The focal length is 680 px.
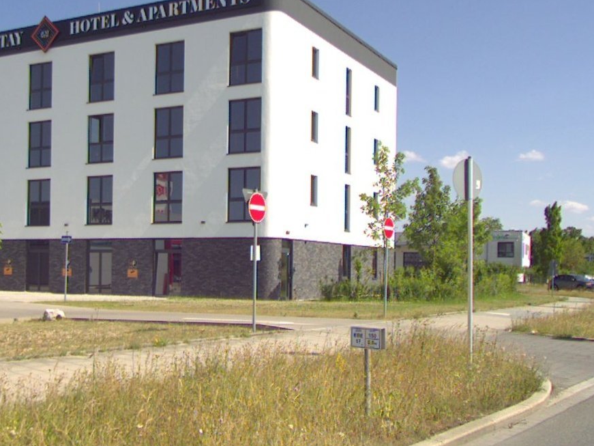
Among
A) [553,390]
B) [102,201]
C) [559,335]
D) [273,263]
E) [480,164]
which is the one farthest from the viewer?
[102,201]

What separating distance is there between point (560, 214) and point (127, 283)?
42491 millimetres

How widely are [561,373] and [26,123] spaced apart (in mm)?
33035

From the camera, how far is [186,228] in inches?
1306

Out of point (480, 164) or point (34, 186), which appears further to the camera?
point (34, 186)

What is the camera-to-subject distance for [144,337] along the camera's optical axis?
482 inches

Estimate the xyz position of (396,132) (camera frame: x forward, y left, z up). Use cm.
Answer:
(4672, -622, 560)

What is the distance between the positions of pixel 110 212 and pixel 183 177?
15.8ft

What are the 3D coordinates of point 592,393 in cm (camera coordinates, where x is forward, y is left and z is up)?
(901, -353, -201)

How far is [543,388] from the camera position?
8.64 m

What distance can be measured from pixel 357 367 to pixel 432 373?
4.06ft

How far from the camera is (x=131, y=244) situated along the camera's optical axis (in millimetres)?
33974

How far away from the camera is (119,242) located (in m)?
34.2

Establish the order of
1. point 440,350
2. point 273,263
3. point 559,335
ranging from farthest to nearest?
point 273,263
point 559,335
point 440,350

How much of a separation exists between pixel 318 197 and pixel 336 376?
90.6 ft

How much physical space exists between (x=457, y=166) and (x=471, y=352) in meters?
2.58

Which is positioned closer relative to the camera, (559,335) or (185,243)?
(559,335)

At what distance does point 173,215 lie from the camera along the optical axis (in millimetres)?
33854

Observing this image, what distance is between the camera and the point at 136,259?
33.8 metres

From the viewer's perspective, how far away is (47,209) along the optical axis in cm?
3631

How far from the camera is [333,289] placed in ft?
98.4

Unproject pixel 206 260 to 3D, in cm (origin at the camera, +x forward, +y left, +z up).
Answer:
(3274, 440, -173)
